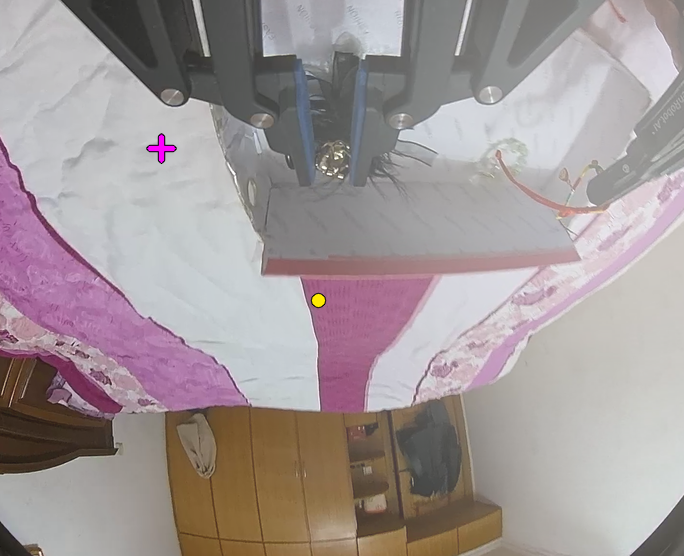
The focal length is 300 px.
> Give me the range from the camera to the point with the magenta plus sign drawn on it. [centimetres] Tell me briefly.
Estimated at 16.1 centimetres.
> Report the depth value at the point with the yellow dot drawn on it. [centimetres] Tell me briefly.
Roughly 41.8 centimetres.
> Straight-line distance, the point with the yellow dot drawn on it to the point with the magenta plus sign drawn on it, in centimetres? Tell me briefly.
About 29.8 centimetres apart.
